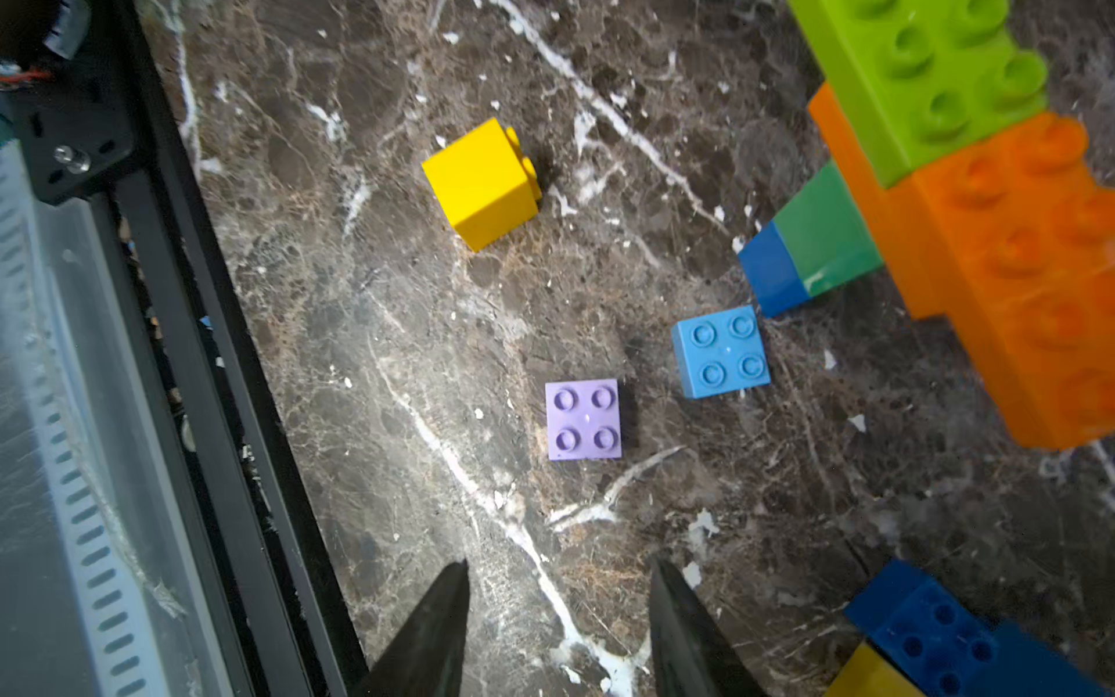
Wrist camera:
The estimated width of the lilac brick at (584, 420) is 1.2 in.
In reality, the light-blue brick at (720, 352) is 1.4 in wide.
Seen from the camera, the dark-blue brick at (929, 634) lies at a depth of 5.8 in.
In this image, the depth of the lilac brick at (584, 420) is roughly 6.7 in.
